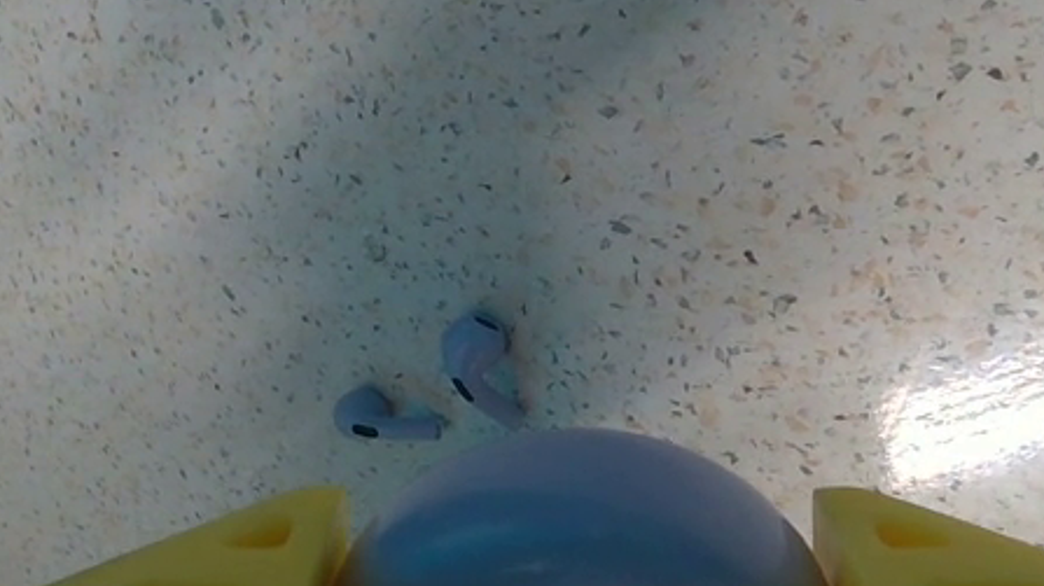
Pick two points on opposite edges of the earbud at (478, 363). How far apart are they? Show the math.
Actual span: about 2.6 cm
Opposite edges: (469, 316), (488, 415)
Span in pixels = sqrt((488 - 469)^2 + (415 - 316)^2) = 101 px
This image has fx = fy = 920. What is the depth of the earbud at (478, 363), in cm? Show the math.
Distance = focal length * actual span / span in pixels = 920 * 2.6 / 101 = 23.7 cm
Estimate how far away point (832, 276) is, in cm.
18.4
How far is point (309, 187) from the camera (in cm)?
24.2
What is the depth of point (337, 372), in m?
0.266
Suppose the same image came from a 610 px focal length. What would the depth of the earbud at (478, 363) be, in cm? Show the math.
Distance = focal length * actual span / span in pixels = 610 * 2.6 / 101 = 15.7 cm
